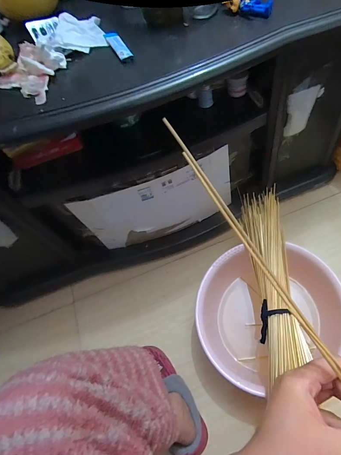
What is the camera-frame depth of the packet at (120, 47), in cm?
48.9
